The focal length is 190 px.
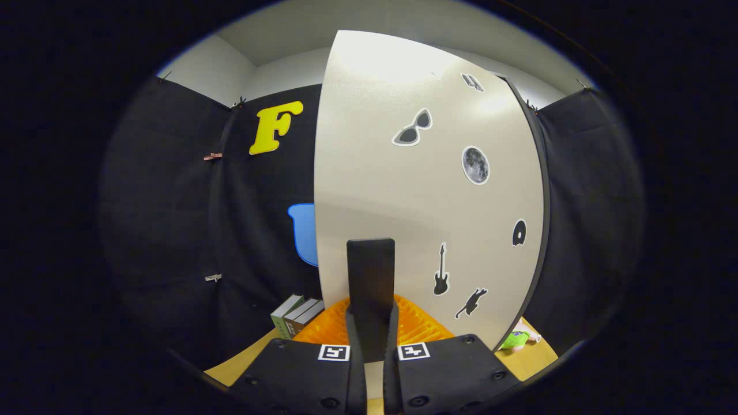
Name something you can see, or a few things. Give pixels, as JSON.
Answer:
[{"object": "white cabinet door", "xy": [403, 191]}, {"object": "wooden table", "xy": [533, 360]}, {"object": "orange ribbed basket", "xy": [424, 326]}]

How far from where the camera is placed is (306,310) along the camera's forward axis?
0.697 feet
